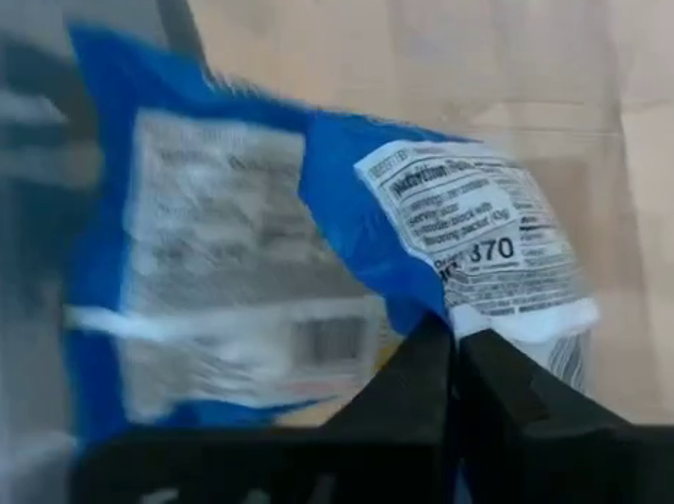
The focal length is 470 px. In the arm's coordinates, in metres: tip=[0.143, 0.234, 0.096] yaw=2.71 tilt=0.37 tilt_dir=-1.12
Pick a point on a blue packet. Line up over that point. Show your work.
Blue packet: pixel (425, 258)
Spot straight below the gripper: (499, 256)
Error right in the picture ≈ -0.004 m
Error up in the picture ≈ 0.017 m
Picture right, in the arm's axes = (cos(yaw), sin(yaw)) = (cos(2.71), sin(2.71)) = (-0.908, 0.418)
Picture up, in the arm's axes = (-sin(yaw), cos(yaw)) = (-0.418, -0.908)
Move = error right × picture right + error up × picture up = -0.004 × (-0.908, 0.418) + 0.017 × (-0.418, -0.908) = (-0.003, -0.017) m
Goal = tip + move = (0.143, 0.234) + (-0.003, -0.017) = (0.140, 0.217) m
Distance to move = √((-0.003)² + (-0.017)²) = 0.017 m
Lined up already (within 0.02 m)? 0.017 < 0.02, so yes
